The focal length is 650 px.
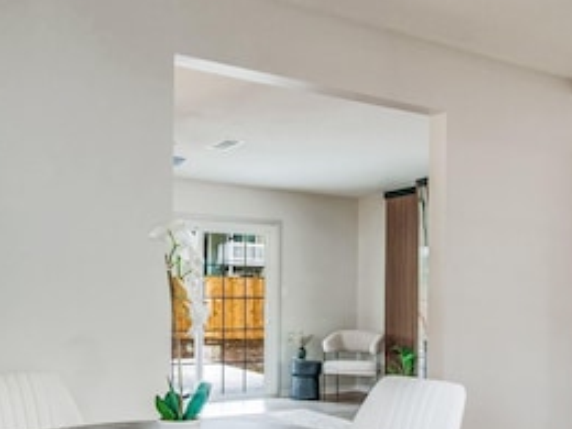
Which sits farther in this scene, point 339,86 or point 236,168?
point 236,168

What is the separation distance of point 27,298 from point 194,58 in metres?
1.18

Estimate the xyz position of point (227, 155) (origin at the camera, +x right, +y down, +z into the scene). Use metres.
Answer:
(-0.51, -0.50, 5.90)

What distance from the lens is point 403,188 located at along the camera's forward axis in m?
7.51

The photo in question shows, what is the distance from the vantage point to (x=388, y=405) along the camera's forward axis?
6.76 feet

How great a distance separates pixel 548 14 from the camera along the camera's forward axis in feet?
10.1

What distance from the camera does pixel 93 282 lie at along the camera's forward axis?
8.03 ft

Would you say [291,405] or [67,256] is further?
[291,405]

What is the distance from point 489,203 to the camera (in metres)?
3.56

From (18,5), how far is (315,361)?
220 inches

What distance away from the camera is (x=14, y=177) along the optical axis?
7.76 feet

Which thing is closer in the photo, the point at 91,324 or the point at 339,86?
the point at 91,324

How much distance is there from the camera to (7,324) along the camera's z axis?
2.28 m

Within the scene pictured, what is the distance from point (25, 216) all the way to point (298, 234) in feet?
18.3

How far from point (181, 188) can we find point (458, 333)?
4.33m

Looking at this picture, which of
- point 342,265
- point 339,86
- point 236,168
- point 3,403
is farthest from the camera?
point 342,265

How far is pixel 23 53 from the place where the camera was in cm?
244

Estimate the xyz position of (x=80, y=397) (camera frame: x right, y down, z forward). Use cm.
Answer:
(-76, 68, 235)

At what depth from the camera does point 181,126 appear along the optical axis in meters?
5.01

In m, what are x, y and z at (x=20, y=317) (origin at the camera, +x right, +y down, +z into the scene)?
(-0.94, 0.38, 2.30)

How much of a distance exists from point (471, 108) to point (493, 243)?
0.74 metres

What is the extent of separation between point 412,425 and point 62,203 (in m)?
1.49

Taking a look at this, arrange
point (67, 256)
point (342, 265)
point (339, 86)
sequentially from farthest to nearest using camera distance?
point (342, 265), point (339, 86), point (67, 256)
